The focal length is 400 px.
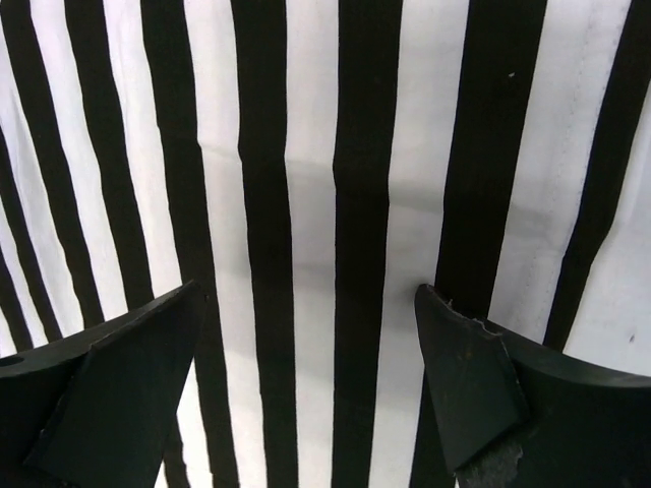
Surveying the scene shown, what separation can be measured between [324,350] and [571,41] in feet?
0.46

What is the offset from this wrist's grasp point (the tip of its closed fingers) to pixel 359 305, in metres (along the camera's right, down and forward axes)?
(0.020, 0.006, 0.011)

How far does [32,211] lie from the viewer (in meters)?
0.21

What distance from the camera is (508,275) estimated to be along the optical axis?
0.14 m

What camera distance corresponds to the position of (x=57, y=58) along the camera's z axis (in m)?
0.17

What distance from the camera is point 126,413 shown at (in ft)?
0.30

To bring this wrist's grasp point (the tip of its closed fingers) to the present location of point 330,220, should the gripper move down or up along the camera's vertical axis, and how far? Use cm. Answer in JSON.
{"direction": "up", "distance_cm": 2.8}

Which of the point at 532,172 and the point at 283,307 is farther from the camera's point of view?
the point at 283,307

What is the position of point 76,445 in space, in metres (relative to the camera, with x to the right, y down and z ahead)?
(-0.047, 0.037, 0.074)

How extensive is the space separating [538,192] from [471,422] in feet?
0.24

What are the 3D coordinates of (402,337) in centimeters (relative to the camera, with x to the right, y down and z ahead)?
(3.0, 3.5, 15.9)

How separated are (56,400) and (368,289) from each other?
0.357 feet

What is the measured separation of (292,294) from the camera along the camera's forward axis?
17.0cm

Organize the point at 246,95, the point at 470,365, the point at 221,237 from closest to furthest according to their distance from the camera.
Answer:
the point at 470,365
the point at 246,95
the point at 221,237

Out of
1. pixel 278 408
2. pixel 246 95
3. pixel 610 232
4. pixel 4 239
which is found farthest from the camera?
pixel 4 239

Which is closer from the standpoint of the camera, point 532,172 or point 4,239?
point 532,172

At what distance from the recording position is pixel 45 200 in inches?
8.01

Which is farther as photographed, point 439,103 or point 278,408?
point 278,408

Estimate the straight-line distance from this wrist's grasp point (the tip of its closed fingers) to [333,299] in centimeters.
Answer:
1.7

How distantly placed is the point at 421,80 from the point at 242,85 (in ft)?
0.21

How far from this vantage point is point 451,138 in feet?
0.41

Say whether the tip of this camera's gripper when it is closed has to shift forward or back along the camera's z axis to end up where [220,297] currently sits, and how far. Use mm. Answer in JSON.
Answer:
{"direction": "forward", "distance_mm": 35}

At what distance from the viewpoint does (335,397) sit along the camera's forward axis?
0.600 ft

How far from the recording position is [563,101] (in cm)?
11.2

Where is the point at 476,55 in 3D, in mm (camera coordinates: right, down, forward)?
(44, -57, 116)

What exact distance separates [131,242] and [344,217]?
0.11 m

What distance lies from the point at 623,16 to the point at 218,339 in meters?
0.19
